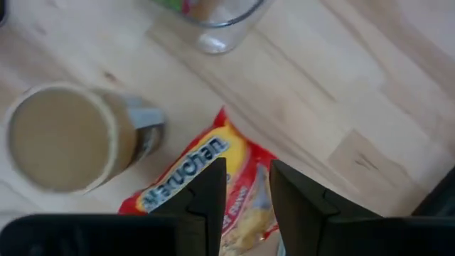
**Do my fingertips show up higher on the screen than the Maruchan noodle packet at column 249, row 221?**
Yes.

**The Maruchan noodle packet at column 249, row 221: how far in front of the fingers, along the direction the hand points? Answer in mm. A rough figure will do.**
About 57 mm.

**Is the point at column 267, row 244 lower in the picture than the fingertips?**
Yes.

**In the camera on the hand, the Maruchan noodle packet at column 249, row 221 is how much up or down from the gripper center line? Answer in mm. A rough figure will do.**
Down by 83 mm.

